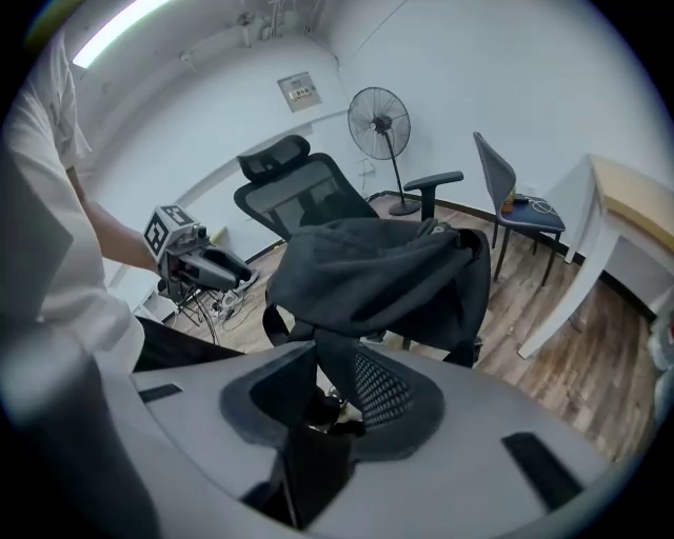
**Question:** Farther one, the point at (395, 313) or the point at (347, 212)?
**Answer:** point at (347, 212)

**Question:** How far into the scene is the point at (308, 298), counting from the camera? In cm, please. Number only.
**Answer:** 16.7

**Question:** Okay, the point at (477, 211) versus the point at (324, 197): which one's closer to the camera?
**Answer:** point at (324, 197)

